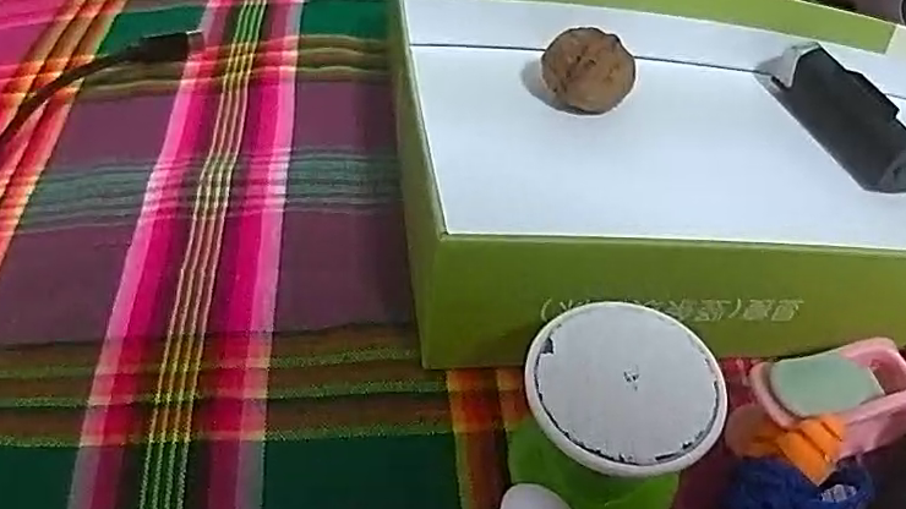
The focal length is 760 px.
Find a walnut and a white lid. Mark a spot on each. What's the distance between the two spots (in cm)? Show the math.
Walnut: pixel (588, 70), depth ≈ 21.1 cm
White lid: pixel (615, 425), depth ≈ 11.5 cm
Gap in the image plane ≈ 9.6 cm
Depth gap = 21.1 − 11.5 = 9.6 cm
Straight-line distance = √(gap in the image plane² + depth gap²) = √(9.6² + 9.6²) = 13.6 cm
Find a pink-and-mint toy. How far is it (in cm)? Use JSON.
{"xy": [836, 388], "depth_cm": 13.8}
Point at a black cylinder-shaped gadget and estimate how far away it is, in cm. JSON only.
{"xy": [853, 120], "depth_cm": 22.5}
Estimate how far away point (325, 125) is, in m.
0.204
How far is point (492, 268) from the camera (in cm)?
13.4
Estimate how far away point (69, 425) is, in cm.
13.3
